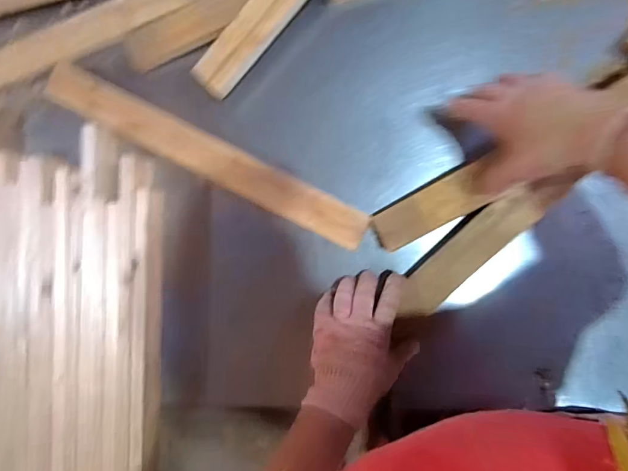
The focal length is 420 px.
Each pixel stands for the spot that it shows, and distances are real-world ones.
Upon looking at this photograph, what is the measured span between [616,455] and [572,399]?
14.70 inches

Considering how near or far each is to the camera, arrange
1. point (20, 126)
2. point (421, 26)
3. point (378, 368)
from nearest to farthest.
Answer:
1. point (378, 368)
2. point (421, 26)
3. point (20, 126)

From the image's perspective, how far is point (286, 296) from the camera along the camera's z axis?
588 mm

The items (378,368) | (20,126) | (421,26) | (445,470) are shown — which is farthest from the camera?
(20,126)

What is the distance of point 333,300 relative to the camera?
527mm

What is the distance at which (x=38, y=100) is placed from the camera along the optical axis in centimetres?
62.4

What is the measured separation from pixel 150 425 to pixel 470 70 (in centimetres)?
64.8

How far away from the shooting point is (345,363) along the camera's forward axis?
47.9cm

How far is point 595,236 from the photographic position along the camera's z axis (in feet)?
1.70

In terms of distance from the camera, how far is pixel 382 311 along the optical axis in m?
0.50

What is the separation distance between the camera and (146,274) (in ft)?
1.84

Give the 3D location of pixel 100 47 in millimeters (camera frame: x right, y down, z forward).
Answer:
(-309, -273, 609)

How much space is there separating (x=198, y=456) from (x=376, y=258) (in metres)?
1.15

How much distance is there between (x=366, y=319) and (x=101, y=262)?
1.172ft

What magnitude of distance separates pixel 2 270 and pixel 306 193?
0.44 metres

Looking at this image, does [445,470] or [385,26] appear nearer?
[445,470]

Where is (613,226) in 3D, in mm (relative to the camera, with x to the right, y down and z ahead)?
(369, -12, 509)

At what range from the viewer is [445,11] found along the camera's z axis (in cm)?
54.3

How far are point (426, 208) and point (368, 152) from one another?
0.14 meters

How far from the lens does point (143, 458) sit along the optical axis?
560 millimetres

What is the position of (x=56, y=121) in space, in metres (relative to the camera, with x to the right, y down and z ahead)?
(-0.377, -0.166, 0.617)

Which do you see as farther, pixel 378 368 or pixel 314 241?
pixel 314 241

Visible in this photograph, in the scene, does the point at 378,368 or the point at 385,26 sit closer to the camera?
the point at 378,368
